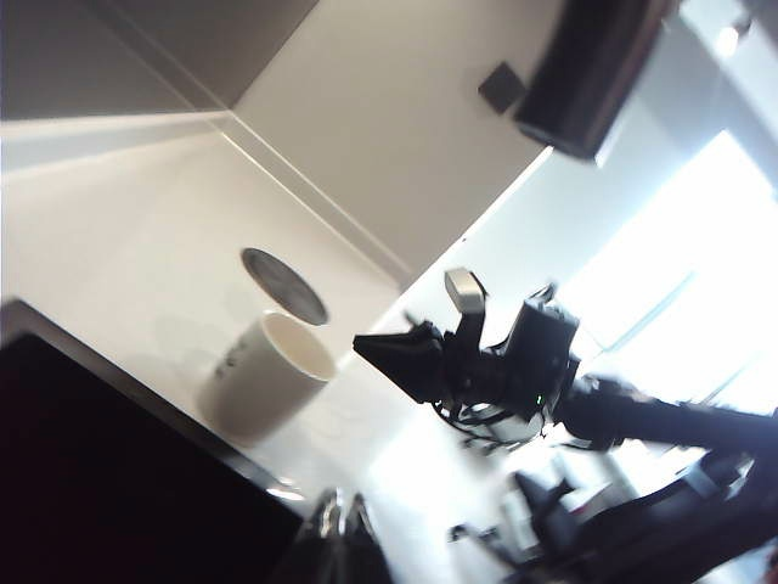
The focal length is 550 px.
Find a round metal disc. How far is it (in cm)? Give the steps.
Pixel: (276, 279)
Edges: (248, 249), (322, 323)
Size in pixels = √((322 − 248)² + (323 − 249)²) = 105 px
Actual size ≈ 16.4 cm
Distance from the camera = focal length × actual size / size in pixels = 550 × 16.4 / 105 = 85.9 cm
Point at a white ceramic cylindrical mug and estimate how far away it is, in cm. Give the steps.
Pixel: (276, 365)
Edges: (214, 429), (311, 332)
Size in pixels = √((311 − 214)² + (429 − 332)²) = 137 px
Actual size ≈ 11.6 cm
Distance from the camera = focal length × actual size / size in pixels = 550 × 11.6 / 137 = 46.6 cm
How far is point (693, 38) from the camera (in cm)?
340.1
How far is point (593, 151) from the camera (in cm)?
13.5
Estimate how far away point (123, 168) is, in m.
0.753
